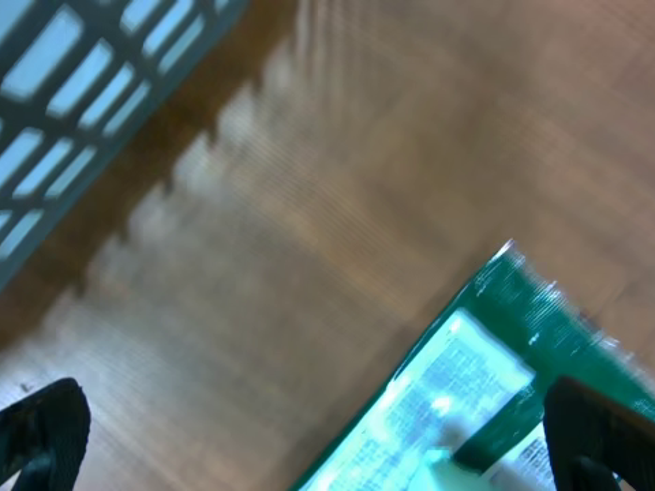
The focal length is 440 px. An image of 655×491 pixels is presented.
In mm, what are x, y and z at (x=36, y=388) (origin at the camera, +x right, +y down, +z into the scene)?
(-161, 79, 240)

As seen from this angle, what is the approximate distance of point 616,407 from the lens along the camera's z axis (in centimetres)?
8.0

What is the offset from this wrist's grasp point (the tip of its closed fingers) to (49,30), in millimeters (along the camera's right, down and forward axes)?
(-73, -93, 23)

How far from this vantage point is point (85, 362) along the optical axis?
0.240 metres

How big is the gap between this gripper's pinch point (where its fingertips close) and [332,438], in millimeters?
166

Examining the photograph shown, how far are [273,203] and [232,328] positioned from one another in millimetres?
72

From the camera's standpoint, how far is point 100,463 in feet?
0.790

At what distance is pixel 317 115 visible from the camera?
0.244 m

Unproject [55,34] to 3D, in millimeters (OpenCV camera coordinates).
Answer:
(-75, -58, 120)

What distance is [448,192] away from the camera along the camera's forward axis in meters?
0.246

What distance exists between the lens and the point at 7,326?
0.784ft

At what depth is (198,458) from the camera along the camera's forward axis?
242 mm

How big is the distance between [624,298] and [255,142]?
22.3 centimetres

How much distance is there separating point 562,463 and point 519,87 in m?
0.215

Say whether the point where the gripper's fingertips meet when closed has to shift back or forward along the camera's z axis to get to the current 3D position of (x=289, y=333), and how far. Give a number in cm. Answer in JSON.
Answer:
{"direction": "forward", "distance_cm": 14.8}

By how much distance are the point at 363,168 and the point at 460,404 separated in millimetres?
136

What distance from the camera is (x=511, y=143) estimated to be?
0.247 metres

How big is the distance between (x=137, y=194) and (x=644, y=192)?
0.283 metres

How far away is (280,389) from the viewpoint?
0.243m

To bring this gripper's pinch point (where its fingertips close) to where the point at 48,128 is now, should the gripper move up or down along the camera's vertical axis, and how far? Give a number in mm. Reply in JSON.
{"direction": "up", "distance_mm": 74}

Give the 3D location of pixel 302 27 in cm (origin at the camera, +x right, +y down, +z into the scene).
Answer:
(-1.4, -12.0, 24.4)

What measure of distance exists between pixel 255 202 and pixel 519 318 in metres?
0.156
